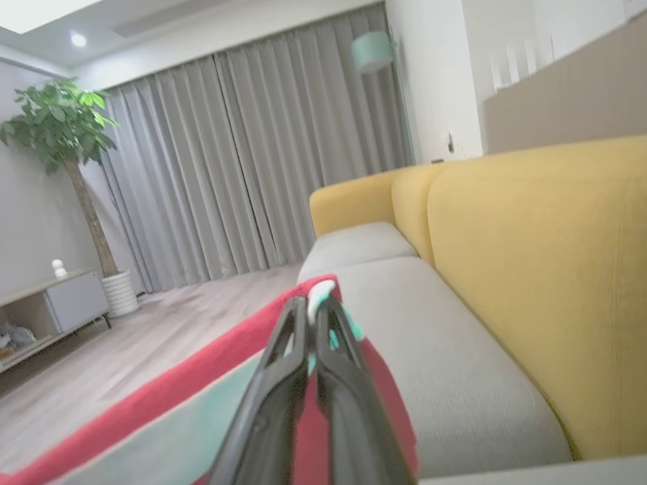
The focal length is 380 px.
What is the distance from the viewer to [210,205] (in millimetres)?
3813

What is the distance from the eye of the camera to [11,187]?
106.21 inches

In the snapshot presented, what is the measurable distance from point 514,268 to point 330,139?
314.2 cm

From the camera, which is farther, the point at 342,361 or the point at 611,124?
the point at 611,124

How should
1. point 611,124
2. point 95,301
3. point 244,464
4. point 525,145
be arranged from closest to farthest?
point 244,464, point 611,124, point 525,145, point 95,301

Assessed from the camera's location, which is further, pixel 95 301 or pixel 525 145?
pixel 95 301

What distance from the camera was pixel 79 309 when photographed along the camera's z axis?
2606 millimetres

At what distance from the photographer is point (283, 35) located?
355.0 centimetres

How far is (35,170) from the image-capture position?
2.954 meters

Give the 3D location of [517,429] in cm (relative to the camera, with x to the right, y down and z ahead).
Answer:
(28.3, 27.2, 53.8)

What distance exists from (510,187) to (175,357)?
1.863 metres

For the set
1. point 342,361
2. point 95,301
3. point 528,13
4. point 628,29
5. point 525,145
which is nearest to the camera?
point 342,361

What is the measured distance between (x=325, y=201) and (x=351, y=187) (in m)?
0.216

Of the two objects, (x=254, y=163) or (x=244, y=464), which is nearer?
(x=244, y=464)

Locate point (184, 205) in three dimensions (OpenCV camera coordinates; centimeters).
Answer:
(-139.7, -36.9, 382.4)

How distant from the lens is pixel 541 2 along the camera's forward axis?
155.2cm

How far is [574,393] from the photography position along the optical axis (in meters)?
0.537

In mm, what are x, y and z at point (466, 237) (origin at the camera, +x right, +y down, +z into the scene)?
(371, -10, 1007)

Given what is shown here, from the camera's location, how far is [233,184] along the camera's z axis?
3770 mm

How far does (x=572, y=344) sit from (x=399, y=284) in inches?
27.27

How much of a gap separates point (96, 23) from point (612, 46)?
11.643 ft

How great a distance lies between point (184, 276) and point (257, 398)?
4129mm

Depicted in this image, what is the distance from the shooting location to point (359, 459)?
58 millimetres
